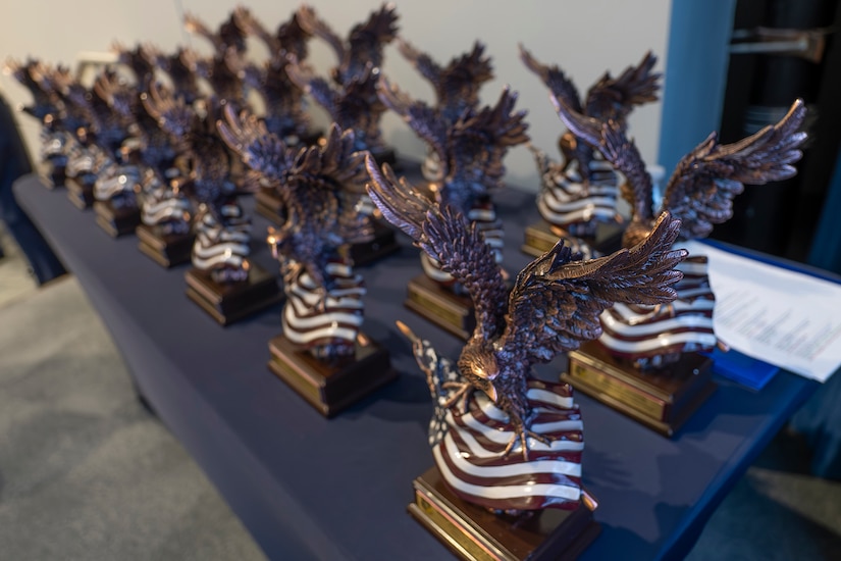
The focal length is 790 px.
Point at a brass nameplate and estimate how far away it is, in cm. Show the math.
Position in the image: (617, 390)
Opposite edges: (570, 365), (665, 414)
Span in the image = sqrt((665 - 570)^2 + (414 - 365)^2) = 107 px
True span: about 8.8 cm
Distance = focal length * true span / span in the image = 790 * 8.8 / 107 = 65.0 cm
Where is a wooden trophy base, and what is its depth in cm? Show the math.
Position in the image: (642, 388)
Opposite edges: (563, 373), (705, 398)
Span in the image = sqrt((705 - 563)^2 + (398 - 373)^2) = 144 px
True span: about 11.8 cm
Distance = focal length * true span / span in the image = 790 * 11.8 / 144 = 64.7 cm
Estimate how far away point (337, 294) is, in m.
0.691
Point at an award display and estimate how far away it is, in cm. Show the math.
Position in the image: (679, 327)
Opposite edges: (630, 416), (713, 135)
Span in the image = sqrt((713 - 630)^2 + (416 - 135)^2) = 293 px
True span: about 23.0 cm
Distance = focal length * true span / span in the image = 790 * 23.0 / 293 = 62.0 cm
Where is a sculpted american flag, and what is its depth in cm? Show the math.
Position in the image: (490, 437)
Opposite edges: (415, 355), (580, 488)
Span in the image = sqrt((580 - 415)^2 + (488 - 355)^2) = 212 px
True span: about 14.1 cm
Distance = focal length * true span / span in the image = 790 * 14.1 / 212 = 52.5 cm
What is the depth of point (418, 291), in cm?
81.1
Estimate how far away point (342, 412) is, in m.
0.685
